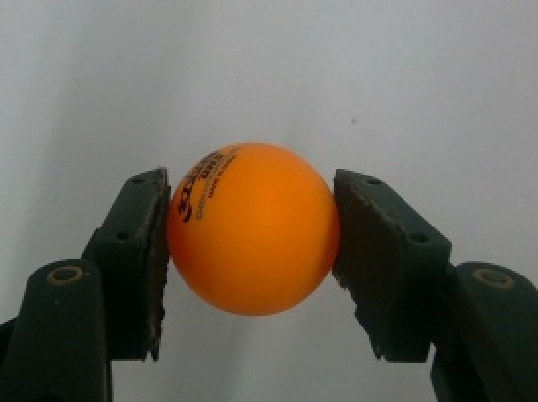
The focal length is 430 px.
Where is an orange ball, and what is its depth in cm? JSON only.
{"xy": [252, 214], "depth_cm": 7.6}
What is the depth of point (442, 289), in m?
0.067
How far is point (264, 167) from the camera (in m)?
0.082
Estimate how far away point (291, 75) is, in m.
0.172
